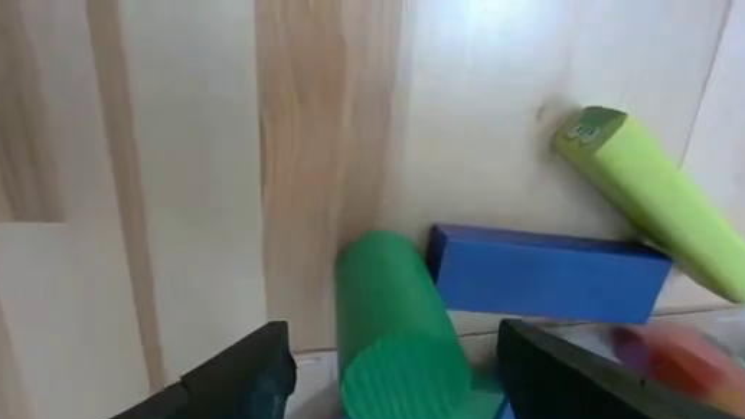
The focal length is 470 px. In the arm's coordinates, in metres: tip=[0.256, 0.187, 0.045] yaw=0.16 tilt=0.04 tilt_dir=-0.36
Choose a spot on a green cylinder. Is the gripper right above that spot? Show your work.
Green cylinder: at (389, 334)
Where the gripper would land: (402, 340)
Offset right in the image ≈ -0.004 m
Offset up in the image ≈ 0.008 m
Image right, in the arm's axes = (cos(yaw), sin(yaw)) = (cos(0.16), sin(0.16)) = (0.987, 0.159)
Image up, in the arm's axes = (-sin(yaw), cos(yaw)) = (-0.159, 0.987)
Move = offset right × image right + offset up × image up = -0.004 × (0.987, 0.159) + 0.008 × (-0.159, 0.987) = (-0.005, 0.007) m
New position = tip + move = (0.256, 0.187) + (-0.005, 0.007) = (0.251, 0.194) m
Length of the move = √((-0.005)² + 0.007²) = 0.009 m
Lined up (within 0.02 m)? 0.009 < 0.02, so yes
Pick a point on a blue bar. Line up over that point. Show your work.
Blue bar: at (543, 274)
Where the gripper would land: (402, 340)
Offset right in the image ≈ 0.048 m
Offset up in the image ≈ 0.001 m
Image right, in the arm's axes = (cos(yaw), sin(yaw)) = (cos(0.16), sin(0.16)) = (0.987, 0.159)
Image up, in the arm's axes = (-sin(yaw), cos(yaw)) = (-0.159, 0.987)
Move = offset right × image right + offset up × image up = 0.048 × (0.987, 0.159) + 0.001 × (-0.159, 0.987) = (0.047, 0.009) m
New position = tip + move = (0.256, 0.187) + (0.047, 0.009) = (0.303, 0.196) m
Length of the move = √(0.047² + 0.009²) = 0.048 m
Lined up to begin with (within 0.02 m)? 0.048 ≥ 0.02, so no
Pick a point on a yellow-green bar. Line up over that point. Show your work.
Yellow-green bar: at (665, 205)
Where the gripper would land: (402, 340)
Offset right in the image ≈ 0.075 m
Offset up in the image ≈ 0.025 m
Image right, in the arm's axes = (cos(yaw), sin(yaw)) = (cos(0.16), sin(0.16)) = (0.987, 0.159)
Image up, in the arm's axes = (-sin(yaw), cos(yaw)) = (-0.159, 0.987)
Move = offset right × image right + offset up × image up = 0.075 × (0.987, 0.159) + 0.025 × (-0.159, 0.987) = (0.070, 0.037) m
New position = tip + move = (0.256, 0.187) + (0.070, 0.037) = (0.326, 0.224) m
Length of the move = √(0.070² + 0.037²) = 0.079 m
Lined up to begin with (within 0.02 m)? 0.079 ≥ 0.02, so no
